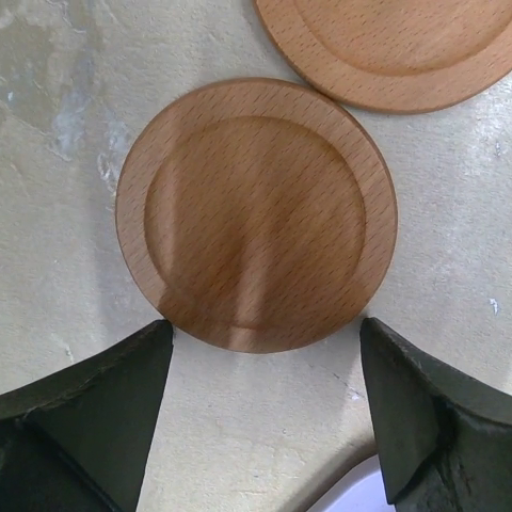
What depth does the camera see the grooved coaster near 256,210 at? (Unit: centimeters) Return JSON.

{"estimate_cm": 13.0}

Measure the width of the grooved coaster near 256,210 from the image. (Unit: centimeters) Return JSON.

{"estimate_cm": 8.8}

